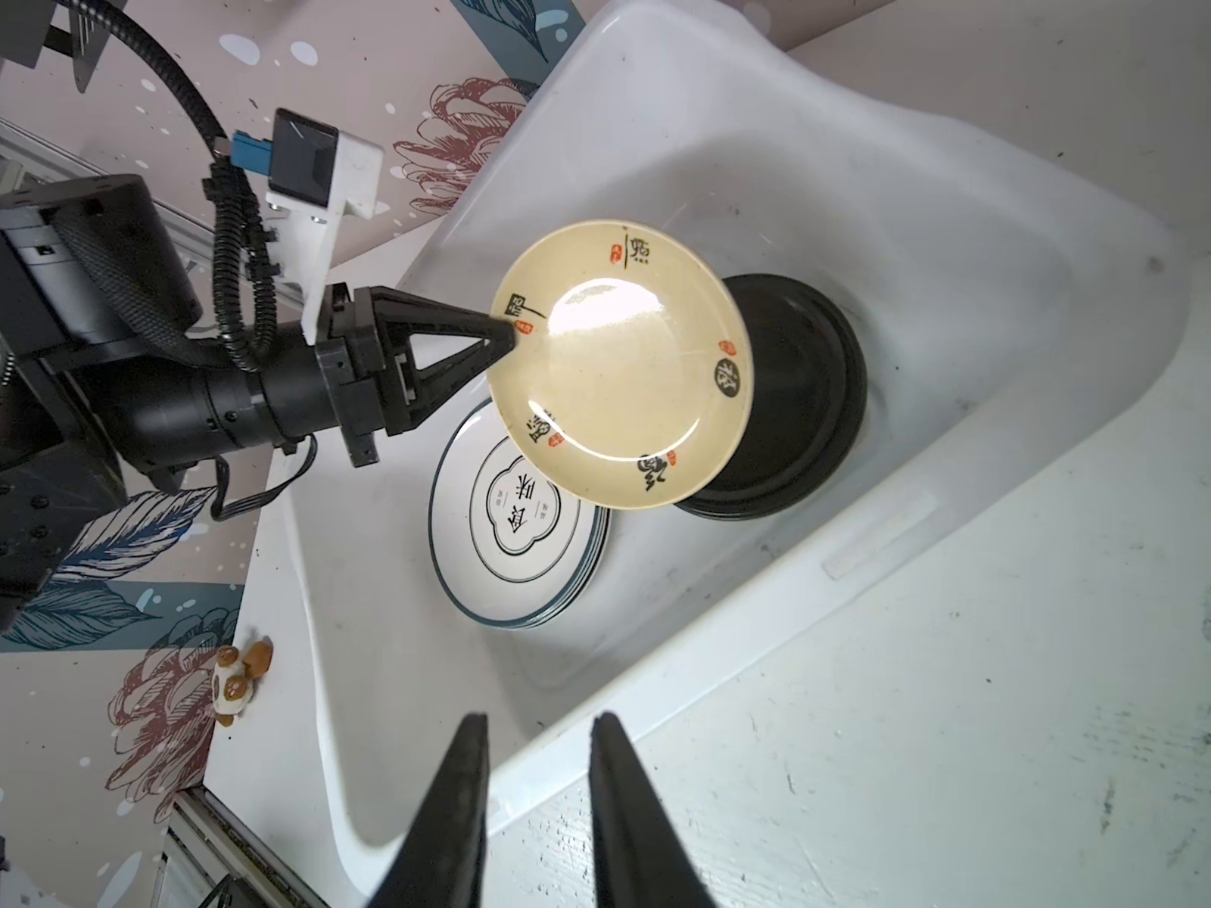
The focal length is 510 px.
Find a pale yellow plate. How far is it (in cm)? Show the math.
Location: (624, 384)
Endpoints: (612, 508), (631, 222)
Size in pixels = √((631 − 612)² + (508 − 222)²) = 287 px
Physical size ≈ 14.8 cm
Depth = focal length × physical size ÷ size in pixels = 510 × 14.8 ÷ 287 = 26.3 cm
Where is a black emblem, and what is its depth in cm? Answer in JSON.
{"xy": [522, 515], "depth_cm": 41.3}
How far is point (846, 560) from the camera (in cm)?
16.8
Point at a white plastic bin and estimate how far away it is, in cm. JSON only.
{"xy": [876, 551], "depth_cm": 16.4}
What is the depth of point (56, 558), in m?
0.230
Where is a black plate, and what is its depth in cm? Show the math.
Location: (796, 409)
Endpoints: (759, 517), (807, 285)
Size in pixels = √((807 − 759)² + (517 − 285)²) = 237 px
Physical size ≈ 13.6 cm
Depth = focal length × physical size ÷ size in pixels = 510 × 13.6 ÷ 237 = 29.3 cm
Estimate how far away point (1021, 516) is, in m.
0.252
